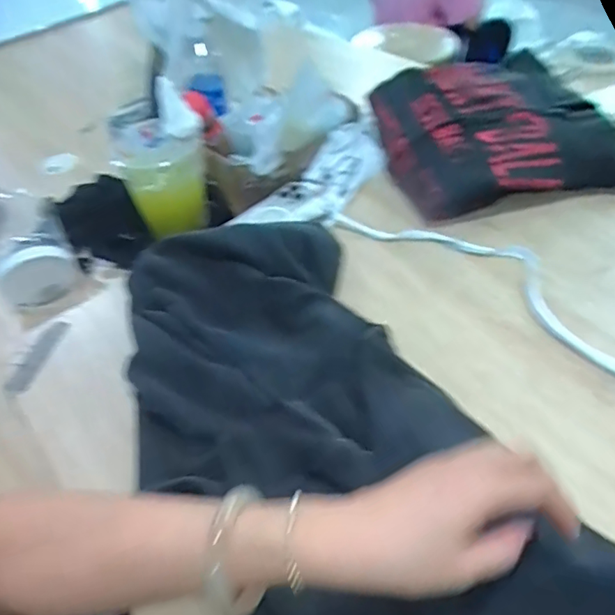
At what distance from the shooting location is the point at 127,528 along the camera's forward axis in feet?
0.924

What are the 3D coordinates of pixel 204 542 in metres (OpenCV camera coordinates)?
(-0.059, 0.133, 0.286)

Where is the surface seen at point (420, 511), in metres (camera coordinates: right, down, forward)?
(0.061, 0.112, 0.276)

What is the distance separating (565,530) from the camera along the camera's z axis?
29.4 centimetres

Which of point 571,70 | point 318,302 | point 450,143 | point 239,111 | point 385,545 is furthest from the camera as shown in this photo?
point 571,70

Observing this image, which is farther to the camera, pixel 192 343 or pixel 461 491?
pixel 192 343

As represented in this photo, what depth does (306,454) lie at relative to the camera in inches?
17.02

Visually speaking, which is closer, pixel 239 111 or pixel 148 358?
pixel 148 358

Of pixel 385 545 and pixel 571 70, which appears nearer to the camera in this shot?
pixel 385 545

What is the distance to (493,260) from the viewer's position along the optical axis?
0.612m

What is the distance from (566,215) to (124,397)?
0.579 meters

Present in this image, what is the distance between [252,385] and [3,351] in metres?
0.302

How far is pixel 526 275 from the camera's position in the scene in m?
0.592

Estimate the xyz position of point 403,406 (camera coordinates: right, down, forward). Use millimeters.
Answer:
(86, 89, 456)

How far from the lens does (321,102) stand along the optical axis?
29.10 inches

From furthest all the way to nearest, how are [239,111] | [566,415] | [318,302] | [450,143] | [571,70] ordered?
[571,70] → [239,111] → [450,143] → [318,302] → [566,415]

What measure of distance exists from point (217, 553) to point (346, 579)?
0.241ft

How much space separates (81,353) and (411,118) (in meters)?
0.507

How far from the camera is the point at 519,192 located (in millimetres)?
670

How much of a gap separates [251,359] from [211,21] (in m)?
0.511

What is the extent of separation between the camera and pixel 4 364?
21.93 inches

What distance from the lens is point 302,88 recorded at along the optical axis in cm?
68.2
